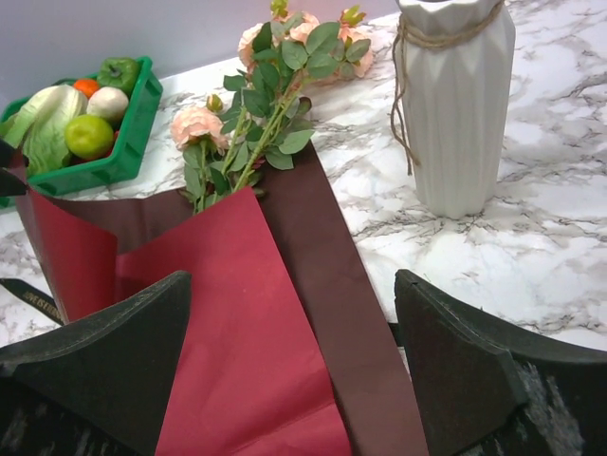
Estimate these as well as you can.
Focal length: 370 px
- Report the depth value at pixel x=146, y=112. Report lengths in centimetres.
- Its depth is about 65.1 cm.
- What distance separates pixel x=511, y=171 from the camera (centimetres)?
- Looks like 40.2 cm.
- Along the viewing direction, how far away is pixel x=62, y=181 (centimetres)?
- The camera is 62.2 cm from pixel x=62, y=181.
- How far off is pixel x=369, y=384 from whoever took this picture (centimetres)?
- Depth: 34.9 cm.
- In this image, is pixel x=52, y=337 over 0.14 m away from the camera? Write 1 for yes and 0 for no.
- 0
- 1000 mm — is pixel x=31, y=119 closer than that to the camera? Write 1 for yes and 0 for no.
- 1
